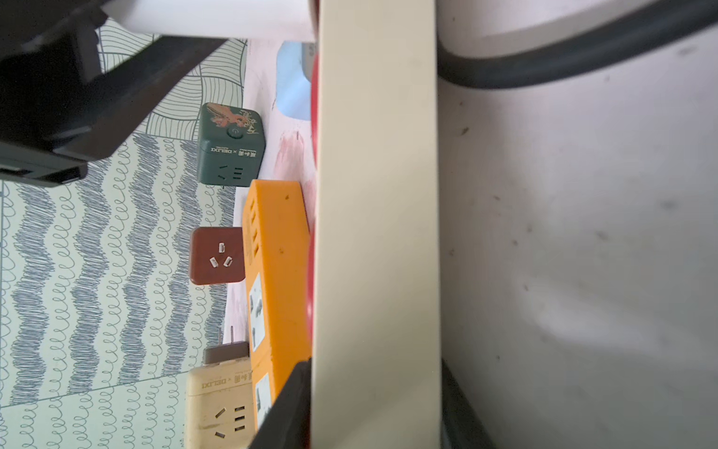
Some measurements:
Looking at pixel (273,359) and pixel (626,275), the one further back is pixel (273,359).
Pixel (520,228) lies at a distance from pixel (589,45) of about 1.6 inches.
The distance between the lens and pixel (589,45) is 2.3 inches.
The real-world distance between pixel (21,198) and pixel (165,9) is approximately 19.0 inches.
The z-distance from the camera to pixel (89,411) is 19.8 inches.
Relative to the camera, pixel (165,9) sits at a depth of 3.3 inches.
